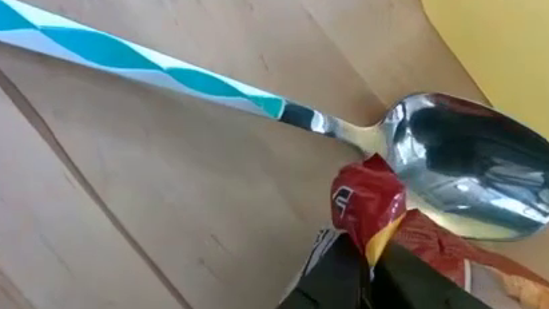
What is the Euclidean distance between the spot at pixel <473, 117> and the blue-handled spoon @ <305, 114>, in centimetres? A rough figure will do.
5 centimetres
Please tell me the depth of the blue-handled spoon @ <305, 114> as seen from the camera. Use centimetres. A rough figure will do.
13 centimetres
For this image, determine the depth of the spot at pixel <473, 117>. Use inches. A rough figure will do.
5 inches
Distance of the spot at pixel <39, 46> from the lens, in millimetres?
130 millimetres
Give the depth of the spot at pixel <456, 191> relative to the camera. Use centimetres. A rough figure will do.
11 centimetres
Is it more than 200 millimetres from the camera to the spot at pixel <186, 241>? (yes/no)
No
